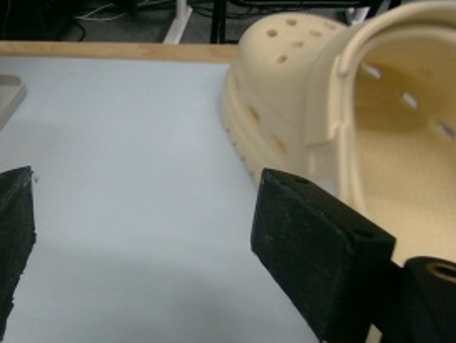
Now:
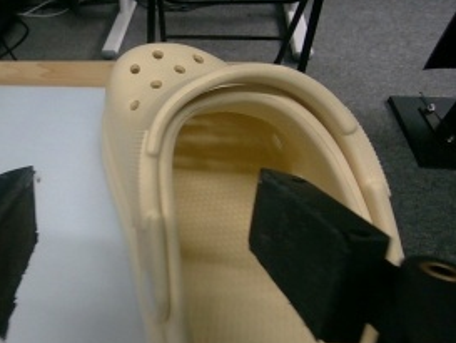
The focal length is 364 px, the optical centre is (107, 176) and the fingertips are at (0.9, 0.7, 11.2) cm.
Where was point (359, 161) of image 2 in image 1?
out of view
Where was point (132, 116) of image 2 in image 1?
[282, 67]
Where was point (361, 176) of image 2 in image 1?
out of view
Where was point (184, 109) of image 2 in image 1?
[369, 40]
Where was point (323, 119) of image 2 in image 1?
out of view
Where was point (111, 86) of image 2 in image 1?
[244, 49]
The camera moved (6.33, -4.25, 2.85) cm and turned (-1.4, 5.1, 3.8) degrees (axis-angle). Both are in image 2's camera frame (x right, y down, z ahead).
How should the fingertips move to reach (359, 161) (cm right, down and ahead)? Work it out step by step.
Match in image 1: out of view, so can't triangulate
Depth: about 12.5 cm
Right of the camera = (x - centre x) * depth / focal length = (359 - 107) * 12.5 / 364 = 8.7 cm
Down from the camera = (y - centre y) * depth / focal length = (161 - 176) * 12.5 / 364 = -0.5 cm
From the fingertips = (right, down, depth) - fingertips = (8.7, -0.5, 12.5) - (0.9, 0.7, 11.2) = (7.8, -1.2, 1.3) cm
Between the fingers? no
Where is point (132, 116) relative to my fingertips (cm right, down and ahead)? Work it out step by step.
Match in image 1: (282, 67)
Lens distortion: small
Without the rotation = (282, 67) rotated by (1.4, -5.1, -3.8) degrees = (237, 51)
Shift in x = 237 - 132 = 105 px
Pixels from centre = 237 - 107 = 130 px
Depth = (focal length * move right - pixels from centre * move ahead) / shift = (364 * 6.33 - 130 * 2.85) / 105 = (2304.12 - 370.5) / 105 = 1933.62 / 105 = 18.4 cm
Right of the camera = (x - centre x) * depth / focal length = (132 - 107) * 18.4 / 364 = 1.3 cm
Down from the camera = (y - centre y) * depth / focal length = (116 - 176) * 18.4 / 364 = -3.0 cm
From the fingertips = (right, down, depth) - fingertips = (1.3, -3.0, 18.4) - (0.9, 0.7, 11.2) = (0.4, -3.7, 7.2) cm
Between the fingers? no
